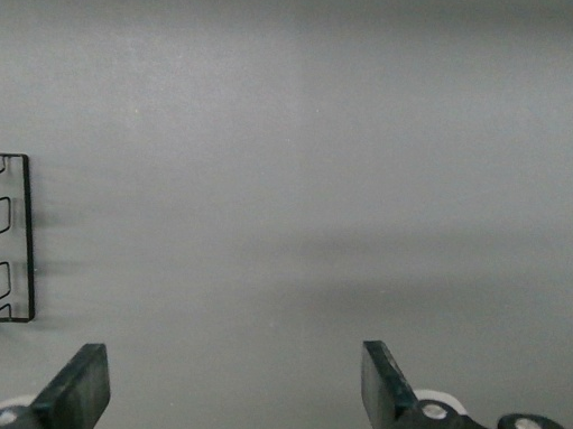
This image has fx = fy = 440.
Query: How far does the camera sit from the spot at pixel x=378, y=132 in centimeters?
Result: 56.2 centimetres
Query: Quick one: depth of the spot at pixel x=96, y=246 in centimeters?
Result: 56.4 centimetres
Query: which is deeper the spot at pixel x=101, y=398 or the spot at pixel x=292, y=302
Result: The spot at pixel x=292, y=302
